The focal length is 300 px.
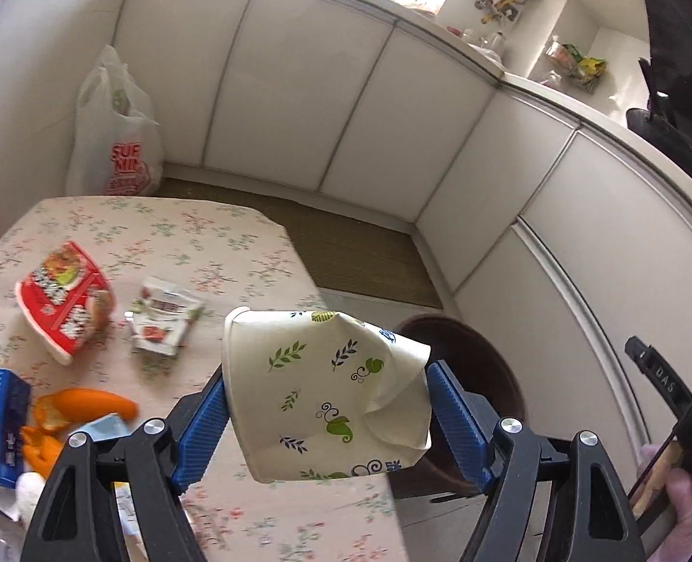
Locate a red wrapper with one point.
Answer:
[68, 299]

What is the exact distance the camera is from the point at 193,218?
0.40m

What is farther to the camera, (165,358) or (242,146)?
(242,146)

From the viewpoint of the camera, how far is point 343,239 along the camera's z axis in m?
0.99

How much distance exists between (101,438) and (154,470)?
0.610 ft

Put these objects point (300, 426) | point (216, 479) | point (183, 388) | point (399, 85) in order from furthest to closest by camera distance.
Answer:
point (399, 85), point (183, 388), point (216, 479), point (300, 426)

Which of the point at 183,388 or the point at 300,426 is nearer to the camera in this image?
the point at 300,426

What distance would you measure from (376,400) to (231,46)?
2.942ft

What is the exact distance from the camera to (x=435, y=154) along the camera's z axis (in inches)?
36.55

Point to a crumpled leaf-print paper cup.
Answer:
[325, 393]

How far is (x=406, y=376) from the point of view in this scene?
10.5 cm

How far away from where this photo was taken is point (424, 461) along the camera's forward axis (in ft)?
0.81

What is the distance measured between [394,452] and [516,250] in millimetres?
714

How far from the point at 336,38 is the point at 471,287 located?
0.81 metres

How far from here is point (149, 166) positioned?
0.66m

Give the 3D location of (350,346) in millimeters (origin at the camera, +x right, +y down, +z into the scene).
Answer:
(2, 23, 104)

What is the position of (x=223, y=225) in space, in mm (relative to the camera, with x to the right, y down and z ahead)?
(-184, -85, 415)

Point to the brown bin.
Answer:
[483,376]

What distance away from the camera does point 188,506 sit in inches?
6.34

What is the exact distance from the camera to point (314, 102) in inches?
29.65
